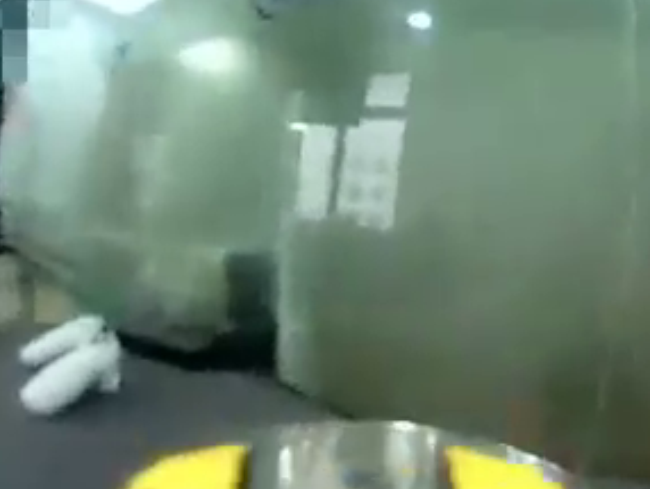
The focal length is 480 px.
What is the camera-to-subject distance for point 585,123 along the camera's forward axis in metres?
0.398

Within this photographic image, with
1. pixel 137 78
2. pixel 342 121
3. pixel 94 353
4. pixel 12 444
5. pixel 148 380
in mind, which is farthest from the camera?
pixel 137 78

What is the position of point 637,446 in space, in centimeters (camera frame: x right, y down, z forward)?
(29.5, 19.6, 35.6)

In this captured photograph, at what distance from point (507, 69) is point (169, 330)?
1.858 feet

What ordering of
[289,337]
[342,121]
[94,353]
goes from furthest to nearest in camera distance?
[289,337] > [342,121] > [94,353]

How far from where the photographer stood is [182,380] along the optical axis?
0.539 meters

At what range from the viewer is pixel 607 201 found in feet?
1.270

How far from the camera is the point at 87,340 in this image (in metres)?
0.510

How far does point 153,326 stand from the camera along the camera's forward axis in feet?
2.246

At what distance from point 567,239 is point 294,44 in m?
0.444

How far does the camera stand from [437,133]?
0.500m

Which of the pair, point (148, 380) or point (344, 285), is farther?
point (344, 285)

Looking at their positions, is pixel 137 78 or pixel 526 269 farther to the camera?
pixel 137 78

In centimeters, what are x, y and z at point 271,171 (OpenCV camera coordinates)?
(-7.4, -10.1, 65.9)

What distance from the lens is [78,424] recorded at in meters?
0.375

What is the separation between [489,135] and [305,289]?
307 mm

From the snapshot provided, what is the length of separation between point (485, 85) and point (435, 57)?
0.234ft

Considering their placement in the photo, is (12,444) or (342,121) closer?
(12,444)

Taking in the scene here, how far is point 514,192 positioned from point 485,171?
3.9 centimetres

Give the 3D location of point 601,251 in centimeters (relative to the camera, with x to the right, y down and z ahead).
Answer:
(25.5, 0.8, 39.2)

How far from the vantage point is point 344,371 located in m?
0.586

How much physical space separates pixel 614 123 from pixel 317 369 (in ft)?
1.513

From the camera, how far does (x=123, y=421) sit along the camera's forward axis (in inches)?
15.94
